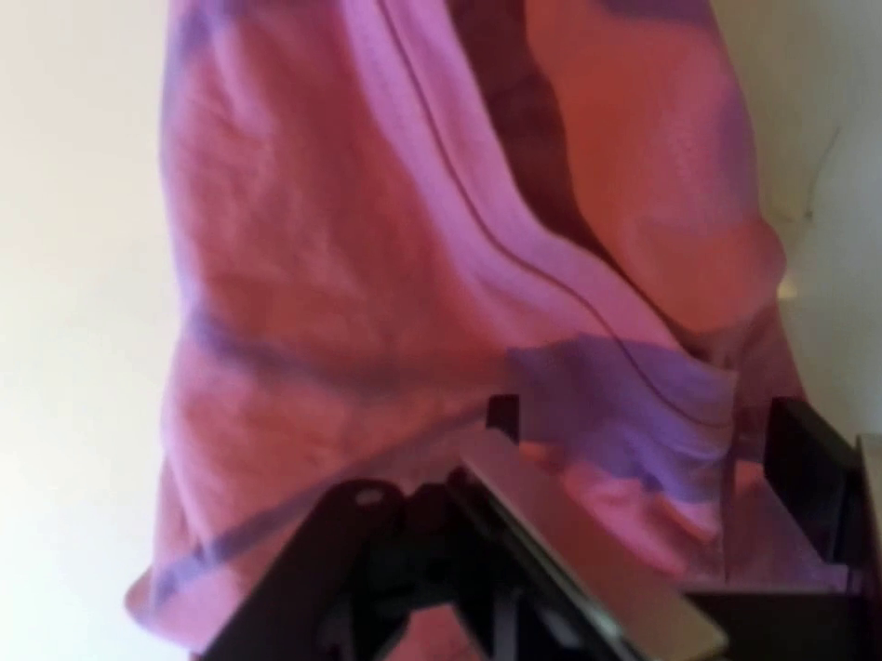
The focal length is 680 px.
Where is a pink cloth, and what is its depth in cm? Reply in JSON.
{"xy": [471, 229], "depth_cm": 16.3}
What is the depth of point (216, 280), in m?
0.166
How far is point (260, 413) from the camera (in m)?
0.172
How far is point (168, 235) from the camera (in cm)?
16.9
